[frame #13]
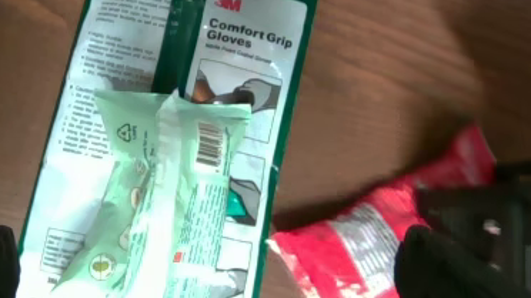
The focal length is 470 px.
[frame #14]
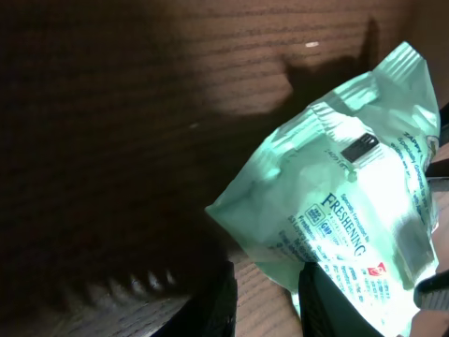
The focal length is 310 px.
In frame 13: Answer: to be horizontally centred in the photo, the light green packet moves right.
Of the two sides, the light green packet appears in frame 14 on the right.
